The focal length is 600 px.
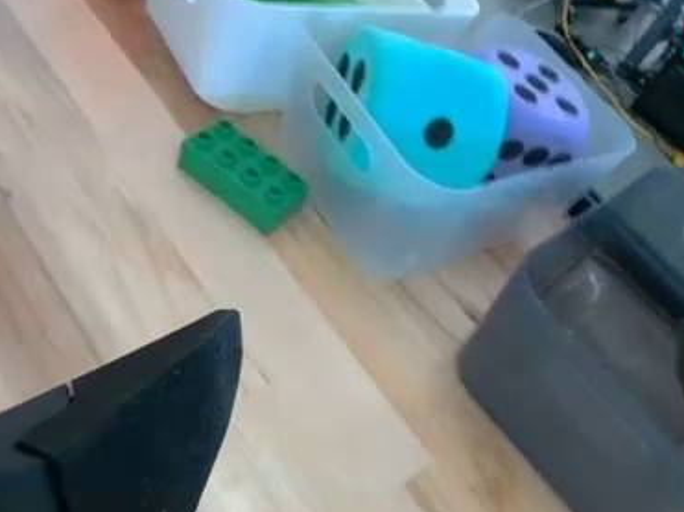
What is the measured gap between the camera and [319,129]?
0.323 meters

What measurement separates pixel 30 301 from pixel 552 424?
0.230 metres

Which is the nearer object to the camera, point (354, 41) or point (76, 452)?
point (76, 452)

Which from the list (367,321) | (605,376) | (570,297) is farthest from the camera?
(570,297)

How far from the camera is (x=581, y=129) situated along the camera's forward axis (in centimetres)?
34.5

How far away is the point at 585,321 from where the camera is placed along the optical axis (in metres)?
0.364

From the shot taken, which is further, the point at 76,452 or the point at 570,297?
the point at 570,297

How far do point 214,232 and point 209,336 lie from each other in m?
0.223

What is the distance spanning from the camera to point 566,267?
38.3 centimetres

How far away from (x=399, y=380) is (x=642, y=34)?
3.131 metres

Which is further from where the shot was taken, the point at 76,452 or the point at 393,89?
the point at 393,89

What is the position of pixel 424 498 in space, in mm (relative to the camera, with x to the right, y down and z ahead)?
(37, 106, 262)

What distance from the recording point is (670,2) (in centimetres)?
255.3

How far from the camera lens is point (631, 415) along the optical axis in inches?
9.23

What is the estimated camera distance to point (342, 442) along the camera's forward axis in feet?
0.873

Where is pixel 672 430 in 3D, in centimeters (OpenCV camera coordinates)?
(19.2, 10.2, 33.2)

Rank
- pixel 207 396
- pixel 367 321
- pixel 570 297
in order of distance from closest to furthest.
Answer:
pixel 207 396 < pixel 367 321 < pixel 570 297

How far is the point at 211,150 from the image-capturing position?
0.323 metres

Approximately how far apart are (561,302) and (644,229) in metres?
0.082

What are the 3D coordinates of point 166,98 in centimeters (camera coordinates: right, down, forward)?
(-10.2, -9.3, 36.3)

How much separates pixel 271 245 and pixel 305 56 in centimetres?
10.1

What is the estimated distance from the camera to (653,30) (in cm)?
264.7

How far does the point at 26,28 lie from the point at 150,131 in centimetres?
9.9
